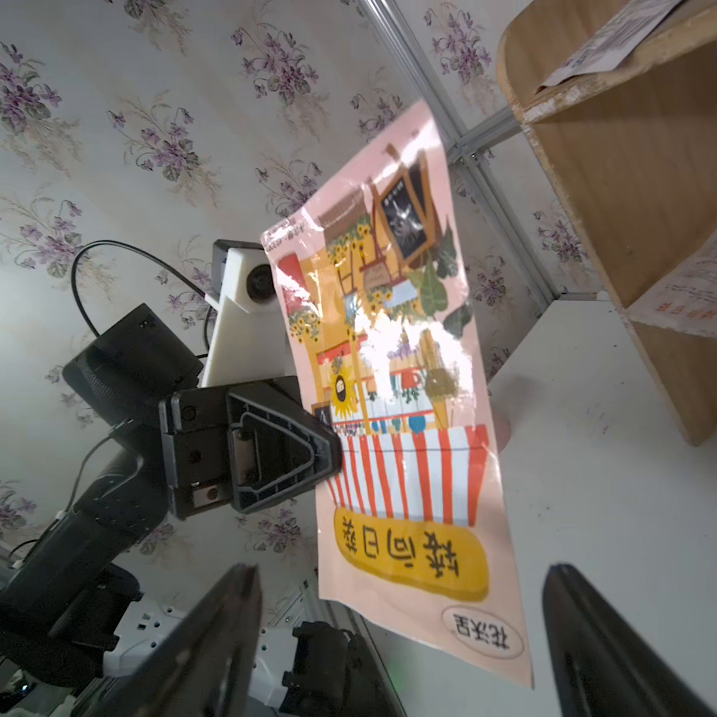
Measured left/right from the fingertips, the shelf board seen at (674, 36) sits 5.7 inches to the right.
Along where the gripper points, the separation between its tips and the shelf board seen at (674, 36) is 7.8 inches.
